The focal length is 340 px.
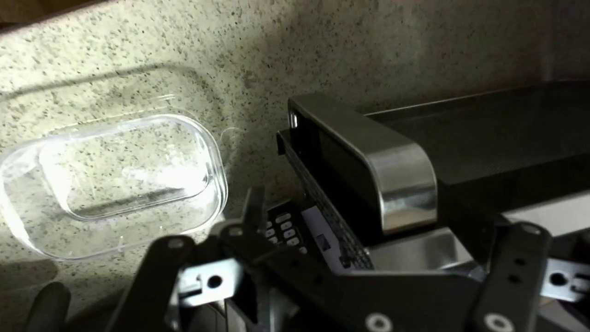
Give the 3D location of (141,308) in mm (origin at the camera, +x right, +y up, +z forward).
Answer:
(-37, -34, 81)

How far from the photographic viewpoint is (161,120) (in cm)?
36.4

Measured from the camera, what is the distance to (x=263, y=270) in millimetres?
91

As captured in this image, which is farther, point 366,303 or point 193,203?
point 193,203

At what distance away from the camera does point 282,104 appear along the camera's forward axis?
394mm

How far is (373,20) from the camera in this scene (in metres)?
0.385

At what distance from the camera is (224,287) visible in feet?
0.379

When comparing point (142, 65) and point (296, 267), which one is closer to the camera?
point (296, 267)

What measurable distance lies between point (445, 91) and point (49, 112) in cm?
45.5

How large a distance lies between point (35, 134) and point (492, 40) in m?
0.537

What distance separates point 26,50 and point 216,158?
0.656ft

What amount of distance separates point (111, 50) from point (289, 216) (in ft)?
0.795

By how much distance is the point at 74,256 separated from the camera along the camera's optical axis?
390 millimetres

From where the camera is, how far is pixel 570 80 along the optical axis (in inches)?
17.57

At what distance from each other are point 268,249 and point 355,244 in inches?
3.22

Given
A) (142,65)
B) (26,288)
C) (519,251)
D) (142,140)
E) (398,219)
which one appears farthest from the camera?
(26,288)

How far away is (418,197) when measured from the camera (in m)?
0.164

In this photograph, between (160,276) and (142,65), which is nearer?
(160,276)

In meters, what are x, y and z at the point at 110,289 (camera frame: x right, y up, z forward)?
(-0.233, -0.154, 0.423)

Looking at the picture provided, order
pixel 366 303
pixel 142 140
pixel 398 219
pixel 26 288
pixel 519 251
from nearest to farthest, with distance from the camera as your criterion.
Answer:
pixel 366 303 < pixel 519 251 < pixel 398 219 < pixel 142 140 < pixel 26 288

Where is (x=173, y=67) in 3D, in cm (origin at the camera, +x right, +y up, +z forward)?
(-12.8, 10.3, 35.0)

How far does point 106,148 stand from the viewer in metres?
0.361

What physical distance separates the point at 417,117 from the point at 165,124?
0.277m
